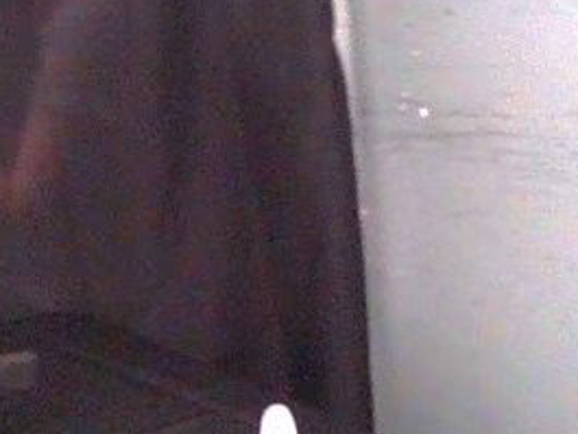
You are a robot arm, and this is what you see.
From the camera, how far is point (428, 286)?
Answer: around 93.6 cm
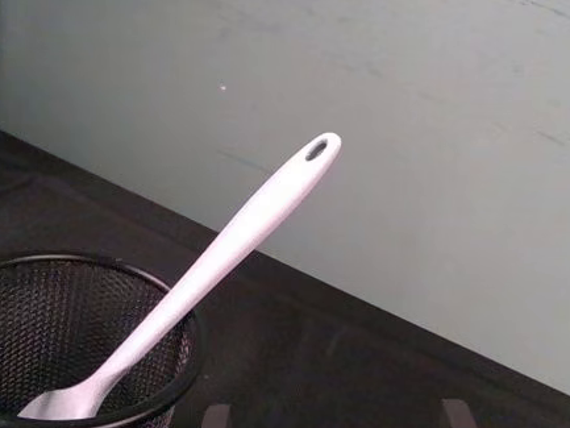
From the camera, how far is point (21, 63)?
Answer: around 84.5 cm
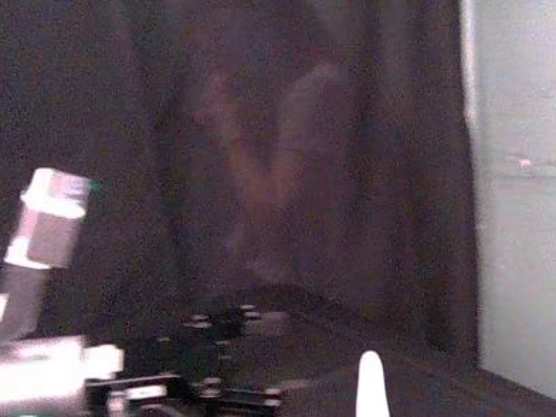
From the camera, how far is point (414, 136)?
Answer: around 89.9 cm
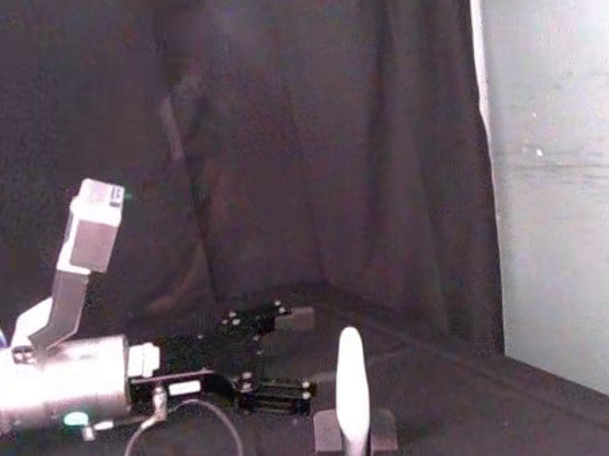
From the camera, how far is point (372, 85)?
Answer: around 87.1 cm
